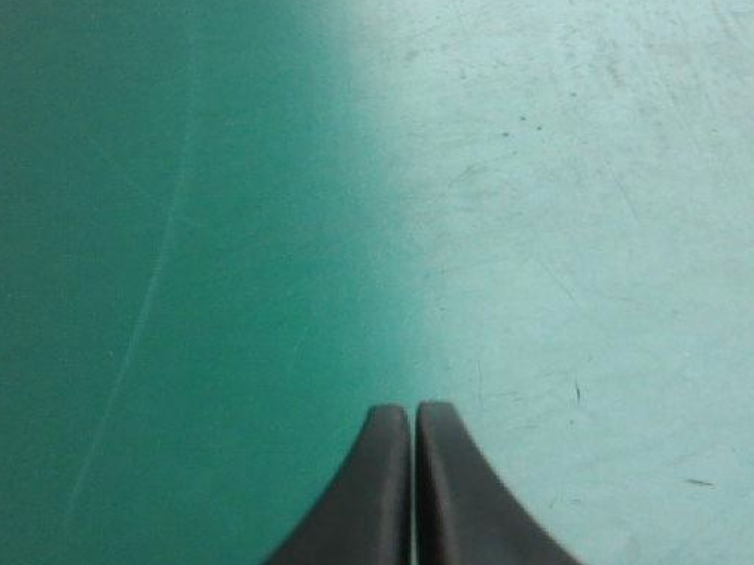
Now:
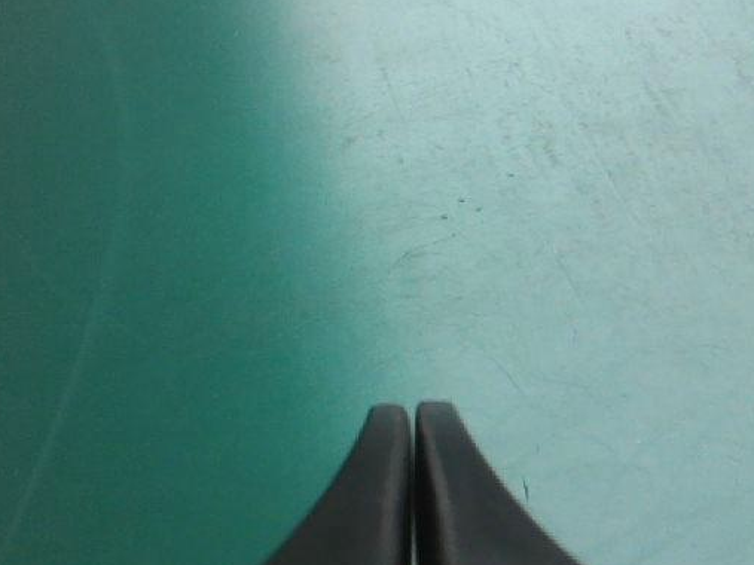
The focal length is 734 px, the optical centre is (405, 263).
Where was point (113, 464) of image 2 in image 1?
[196, 352]
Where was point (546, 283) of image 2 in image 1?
[604, 202]
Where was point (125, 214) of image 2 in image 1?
[196, 120]
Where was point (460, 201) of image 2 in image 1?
[521, 119]
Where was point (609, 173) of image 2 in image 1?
[671, 95]
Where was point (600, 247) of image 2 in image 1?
[659, 169]
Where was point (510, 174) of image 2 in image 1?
[573, 93]
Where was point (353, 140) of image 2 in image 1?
[416, 53]
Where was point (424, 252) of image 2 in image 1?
[485, 167]
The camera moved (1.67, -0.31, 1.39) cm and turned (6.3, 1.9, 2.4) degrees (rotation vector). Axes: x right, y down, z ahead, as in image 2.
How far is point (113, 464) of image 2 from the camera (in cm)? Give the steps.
In image 1: (196, 352)
Lens distortion: small
With the camera's turn undone = (196, 352) rotated by (-6.3, -1.9, -2.4) degrees = (171, 446)
Parallax in x = 171 - 113 = 58 px
Pixels from centre = 171 - 405 = -234 px
Depth = (focal length * move right - pixels from centre * move ahead) / parallax = (734 * 1.67 - (-234) * 1.39) / 58 = (1225.78 - (-325.26)) / 58 = 1551.04 / 58 = 26.7 cm
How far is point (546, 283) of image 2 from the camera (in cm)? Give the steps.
In image 1: (604, 202)
Lens distortion: small
With the camera's turn undone = (604, 202) rotated by (-6.3, -1.9, -2.4) degrees = (576, 275)
Parallax in x = 576 - 546 = 30 px
Pixels from centre = 576 - 405 = 171 px
Depth = (focal length * move right - pixels from centre * move ahead) / parallax = (734 * 1.67 - 171 * 1.39) / 30 = (1225.78 - 237.69) / 30 = 988.09 / 30 = 32.9 cm
